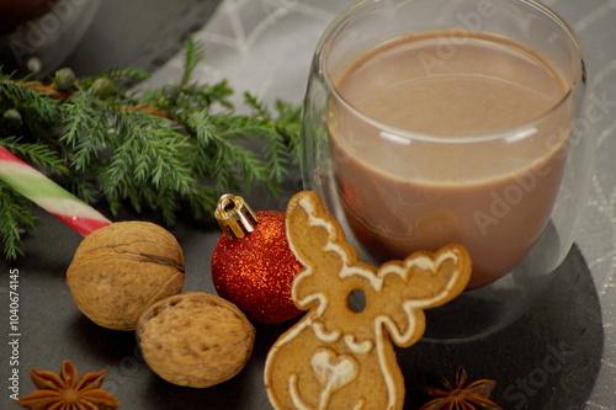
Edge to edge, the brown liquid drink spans 7.0 cm.
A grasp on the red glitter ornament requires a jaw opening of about 2.5 cm.
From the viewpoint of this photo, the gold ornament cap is 35.9 cm away.
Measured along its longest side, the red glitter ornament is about 4.2 cm.
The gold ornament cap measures 1.1 cm across.
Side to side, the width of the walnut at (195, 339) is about 3.4 cm.
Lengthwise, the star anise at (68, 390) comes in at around 2.9 cm.
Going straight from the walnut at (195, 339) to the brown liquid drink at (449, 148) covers 9.1 cm.
